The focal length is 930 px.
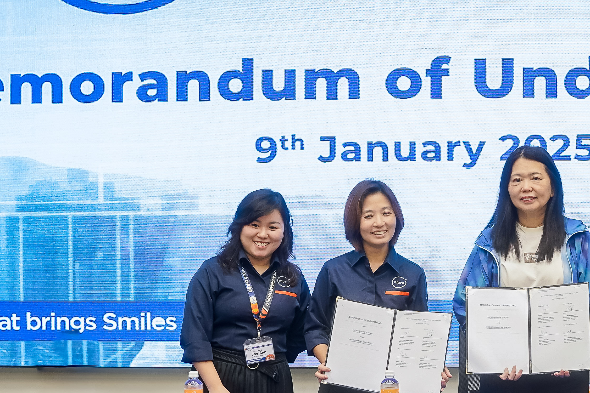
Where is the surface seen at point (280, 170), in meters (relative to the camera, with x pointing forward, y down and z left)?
(4.52, -0.12, 0.06)

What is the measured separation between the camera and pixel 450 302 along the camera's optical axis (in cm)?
444

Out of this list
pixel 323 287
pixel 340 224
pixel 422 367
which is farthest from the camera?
pixel 340 224

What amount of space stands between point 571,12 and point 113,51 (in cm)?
220

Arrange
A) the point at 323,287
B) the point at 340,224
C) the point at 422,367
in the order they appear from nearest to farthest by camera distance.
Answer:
the point at 422,367, the point at 323,287, the point at 340,224

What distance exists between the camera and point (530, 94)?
4.33 m

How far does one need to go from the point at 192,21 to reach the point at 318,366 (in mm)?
1917

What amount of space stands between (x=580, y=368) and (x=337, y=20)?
240 cm

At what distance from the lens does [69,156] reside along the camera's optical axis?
4.71 m

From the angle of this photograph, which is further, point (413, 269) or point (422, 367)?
point (413, 269)

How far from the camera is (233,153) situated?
4560mm

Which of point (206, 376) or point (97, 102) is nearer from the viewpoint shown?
point (206, 376)

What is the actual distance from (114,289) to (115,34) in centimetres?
123

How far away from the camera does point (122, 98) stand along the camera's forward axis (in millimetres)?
4658

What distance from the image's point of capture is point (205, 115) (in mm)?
4591

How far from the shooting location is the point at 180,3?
15.1ft

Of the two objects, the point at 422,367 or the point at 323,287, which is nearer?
the point at 422,367

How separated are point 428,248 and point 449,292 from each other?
0.79 feet

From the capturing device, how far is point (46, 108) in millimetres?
4731

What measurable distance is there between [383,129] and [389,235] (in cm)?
155

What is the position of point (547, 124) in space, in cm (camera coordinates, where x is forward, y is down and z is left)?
(431, -35, -119)

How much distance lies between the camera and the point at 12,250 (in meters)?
4.74

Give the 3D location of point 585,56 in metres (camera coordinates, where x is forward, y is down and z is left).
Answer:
(4.29, -0.67, -1.38)
